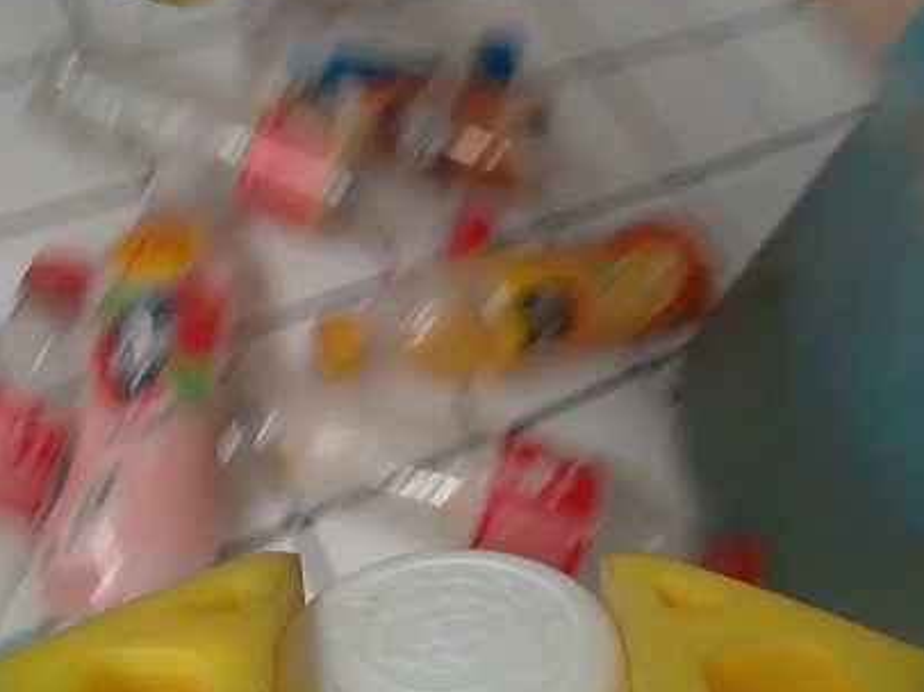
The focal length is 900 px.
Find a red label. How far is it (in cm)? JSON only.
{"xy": [540, 513], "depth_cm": 36.8}
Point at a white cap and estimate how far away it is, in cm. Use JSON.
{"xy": [449, 681], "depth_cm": 7.7}
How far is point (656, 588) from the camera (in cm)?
8.0
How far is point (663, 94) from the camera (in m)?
0.60
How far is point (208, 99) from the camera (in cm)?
46.8
